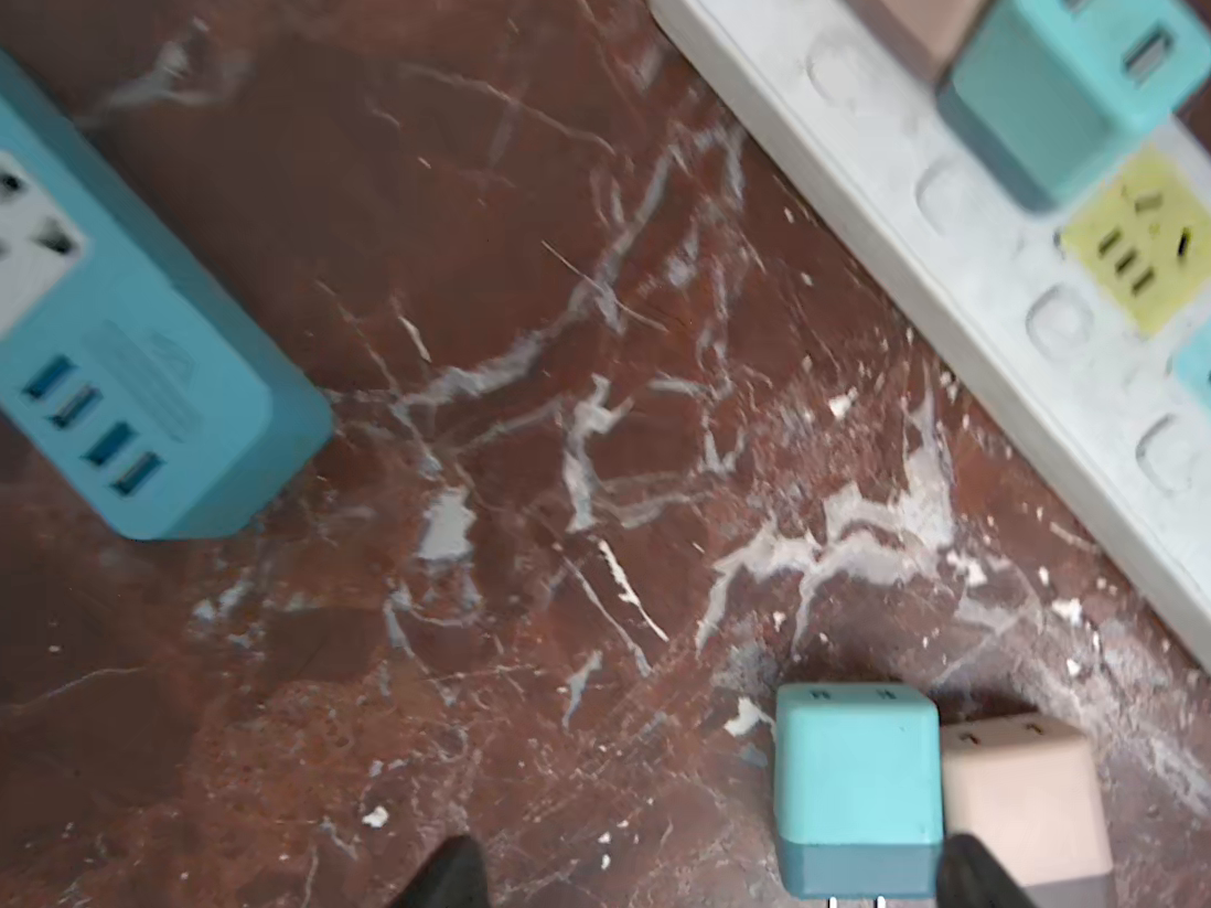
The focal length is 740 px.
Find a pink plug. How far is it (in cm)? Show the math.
Position in the image: (1021, 807)
Edges: (947, 831), (1104, 814)
Size in pixels = √((1104 − 947)² + (831 − 814)²) = 158 px
True size ≈ 4.0 cm
Depth = focal length × true size ÷ size in pixels = 740 × 4.0 ÷ 158 = 18.7 cm
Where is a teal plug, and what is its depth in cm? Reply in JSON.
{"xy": [855, 791], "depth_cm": 18.8}
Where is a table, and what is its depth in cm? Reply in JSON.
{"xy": [462, 255], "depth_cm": 21.8}
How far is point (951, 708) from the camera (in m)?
0.216
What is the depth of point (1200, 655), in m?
0.209
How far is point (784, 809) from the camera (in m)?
0.190
